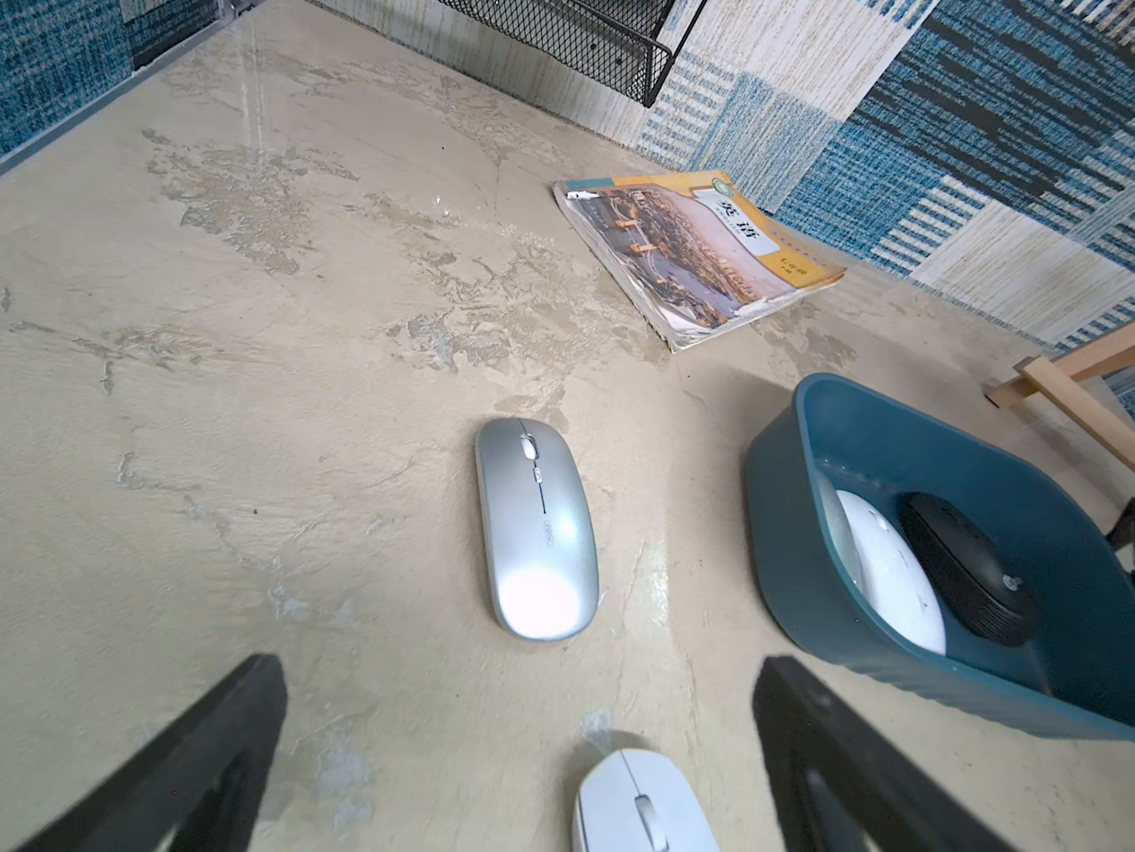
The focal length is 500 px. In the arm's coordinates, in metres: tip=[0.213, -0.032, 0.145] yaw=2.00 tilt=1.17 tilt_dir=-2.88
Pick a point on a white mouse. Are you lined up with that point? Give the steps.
White mouse: pixel (635, 806)
Where the gripper would land if lowered vertically: (406, 750)
Offset right in the image ≈ 0.086 m
Offset up in the image ≈ -0.016 m
Image right, in the arm's axes = (cos(yaw), sin(yaw)) = (cos(2.00), sin(2.00)) = (-0.416, 0.909)
Image up, in the arm's axes = (-sin(yaw), cos(yaw)) = (-0.909, -0.416)
Move = offset right · image right + offset up · image up = 0.086 · (-0.416, 0.909) + (-0.016) · (-0.909, -0.416) = (-0.021, 0.085) m
New position = tip + move = (0.213, -0.032) + (-0.021, 0.085) = (0.192, 0.053) m
Distance to move = √((-0.021)² + 0.085²) = 0.088 m
Lined up (within 0.02 m)? 0.088 ≥ 0.02, so no
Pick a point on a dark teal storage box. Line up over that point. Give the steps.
Dark teal storage box: pixel (1094, 679)
Where the gripper would land if lowered vertically: (406, 750)
Offset right in the image ≈ 0.413 m
Offset up in the image ≈ 0.042 m
Image right, in the arm's axes = (cos(yaw), sin(yaw)) = (cos(2.00), sin(2.00)) = (-0.416, 0.909)
Image up, in the arm's axes = (-sin(yaw), cos(yaw)) = (-0.909, -0.416)
Move = offset right · image right + offset up · image up = 0.413 · (-0.416, 0.909) + 0.042 · (-0.909, -0.416) = (-0.210, 0.358) m
New position = tip + move = (0.213, -0.032) + (-0.210, 0.358) = (0.003, 0.326) m
Distance to move = √((-0.210)² + 0.358²) = 0.415 m
Lined up before the move (within 0.02 m)? 0.415 ≥ 0.02, so no
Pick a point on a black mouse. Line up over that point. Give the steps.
Black mouse: pixel (981, 590)
Where the gripper would land if lowered vertically: (406, 750)
Offset right in the image ≈ 0.342 m
Offset up in the image ≈ 0.084 m
Image right, in the arm's axes = (cos(yaw), sin(yaw)) = (cos(2.00), sin(2.00)) = (-0.416, 0.909)
Image up, in the arm's axes = (-sin(yaw), cos(yaw)) = (-0.909, -0.416)
Move = offset right · image right + offset up · image up = 0.342 · (-0.416, 0.909) + 0.084 · (-0.909, -0.416) = (-0.219, 0.276) m
New position = tip + move = (0.213, -0.032) + (-0.219, 0.276) = (-0.006, 0.244) m
Distance to move = √((-0.219)² + 0.276²) = 0.352 m
Lined up before the move (within 0.02 m)? 0.352 ≥ 0.02, so no
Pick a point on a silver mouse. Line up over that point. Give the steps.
Silver mouse: pixel (542, 556)
Where the gripper would land if lowered vertically: (406, 750)
Offset right in the image ≈ 0.049 m
Offset up in the image ≈ 0.070 m
Image right, in the arm's axes = (cos(yaw), sin(yaw)) = (cos(2.00), sin(2.00)) = (-0.416, 0.909)
Image up, in the arm's axes = (-sin(yaw), cos(yaw)) = (-0.909, -0.416)
Move = offset right · image right + offset up · image up = 0.049 · (-0.416, 0.909) + 0.070 · (-0.909, -0.416) = (-0.084, 0.015) m
New position = tip + move = (0.213, -0.032) + (-0.084, 0.015) = (0.129, -0.017) m
Distance to move = √((-0.084)² + 0.015²) = 0.085 m
Lined up before the move (within 0.02 m)? 0.085 ≥ 0.02, so no
